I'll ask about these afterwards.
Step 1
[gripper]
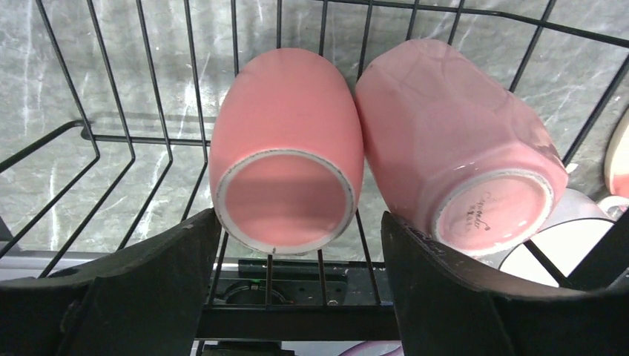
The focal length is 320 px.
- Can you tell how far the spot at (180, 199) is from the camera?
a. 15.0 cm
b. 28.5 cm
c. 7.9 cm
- b
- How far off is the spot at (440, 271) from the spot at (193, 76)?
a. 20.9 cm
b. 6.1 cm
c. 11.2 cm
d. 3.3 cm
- a
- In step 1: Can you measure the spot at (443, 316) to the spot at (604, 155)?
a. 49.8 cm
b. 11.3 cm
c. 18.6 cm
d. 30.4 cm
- d
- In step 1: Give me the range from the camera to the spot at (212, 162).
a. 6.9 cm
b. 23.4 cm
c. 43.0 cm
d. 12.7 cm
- d
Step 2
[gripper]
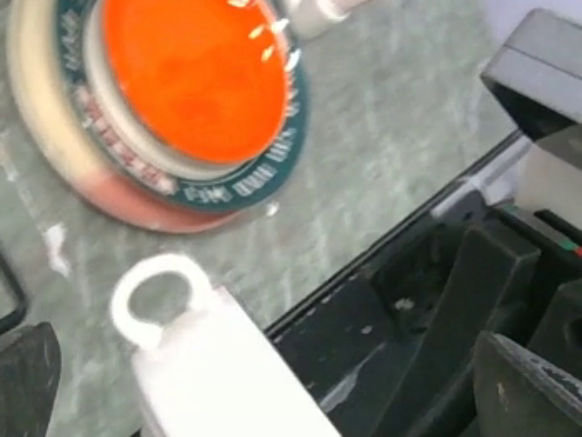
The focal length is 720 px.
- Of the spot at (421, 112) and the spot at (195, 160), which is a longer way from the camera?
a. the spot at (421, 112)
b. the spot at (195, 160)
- a
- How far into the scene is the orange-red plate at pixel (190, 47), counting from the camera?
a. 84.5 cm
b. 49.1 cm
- b
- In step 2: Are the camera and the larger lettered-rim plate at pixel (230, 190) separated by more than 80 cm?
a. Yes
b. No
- b
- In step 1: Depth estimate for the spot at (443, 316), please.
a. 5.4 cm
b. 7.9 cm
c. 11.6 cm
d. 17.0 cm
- b
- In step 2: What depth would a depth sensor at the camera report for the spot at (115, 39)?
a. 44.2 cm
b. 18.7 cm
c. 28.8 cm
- a
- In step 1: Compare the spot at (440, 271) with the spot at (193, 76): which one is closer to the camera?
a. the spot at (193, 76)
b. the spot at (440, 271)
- b
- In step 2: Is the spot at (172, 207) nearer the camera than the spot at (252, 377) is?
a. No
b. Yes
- a
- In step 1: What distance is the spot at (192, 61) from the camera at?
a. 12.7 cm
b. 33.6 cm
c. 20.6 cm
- c
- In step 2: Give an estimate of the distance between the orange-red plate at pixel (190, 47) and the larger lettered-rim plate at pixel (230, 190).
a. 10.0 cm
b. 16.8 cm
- a
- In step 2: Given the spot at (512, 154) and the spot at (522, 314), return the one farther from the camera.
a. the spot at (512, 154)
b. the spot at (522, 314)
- a
